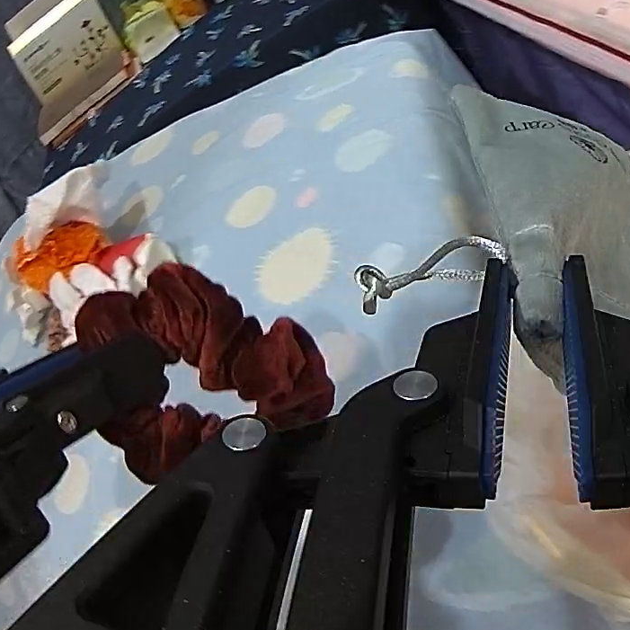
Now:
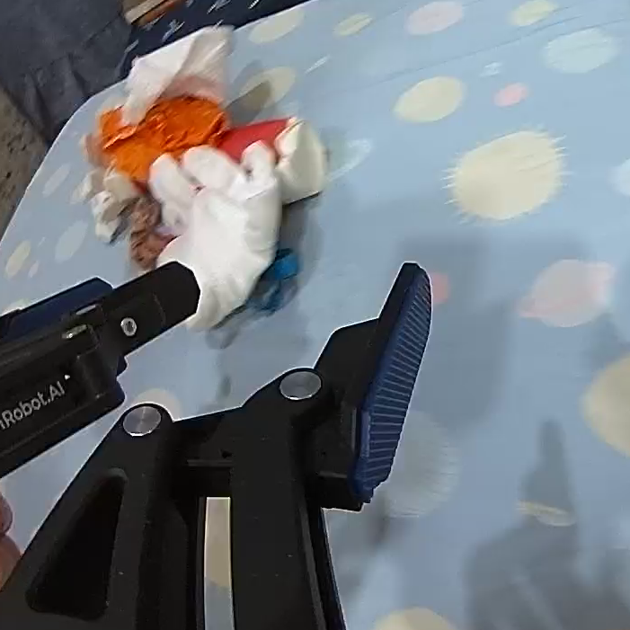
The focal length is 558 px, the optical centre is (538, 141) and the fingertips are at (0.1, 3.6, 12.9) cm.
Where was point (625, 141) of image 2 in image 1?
[383, 228]
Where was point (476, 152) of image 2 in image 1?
[278, 249]
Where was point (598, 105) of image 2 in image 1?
[369, 199]
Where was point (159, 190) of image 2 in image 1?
[57, 301]
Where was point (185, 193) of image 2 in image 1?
[74, 302]
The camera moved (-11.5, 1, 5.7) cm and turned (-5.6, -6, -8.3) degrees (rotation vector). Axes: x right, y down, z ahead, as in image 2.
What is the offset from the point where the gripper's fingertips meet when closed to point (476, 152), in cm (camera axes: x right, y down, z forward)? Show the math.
Same point in image 1: (278, 249)
Lens distortion: too large to triangulate
Depth ≈ 32.0 cm
Right of the camera = (x − centre x) × depth / focal length = (476 − 538) × 32.0 / 558 = -3.6 cm
Down from the camera = (y − centre y) × depth / focal length = (152 − 141) × 32.0 / 558 = 0.6 cm
From the fingertips = (right, down, depth) − fingertips = (-3.6, 0.6, 32.0) − (0.1, 3.6, 12.9) = (-3.7, -3.0, 19.1) cm
Would closing now pinch that exact spot? no
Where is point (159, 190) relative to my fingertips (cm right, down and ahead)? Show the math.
Same point in image 1: (57, 301)
Lens distortion: too large to triangulate
Depth ≈ 26.7 cm
Right of the camera ≈ -21.9 cm
Down from the camera ≈ 2.9 cm
From the fingertips = (right, down, depth) − fingertips = (-21.9, 2.9, 26.7) − (0.1, 3.6, 12.9) = (-22.0, -0.7, 13.8) cm
Would closing now pinch that exact spot? no
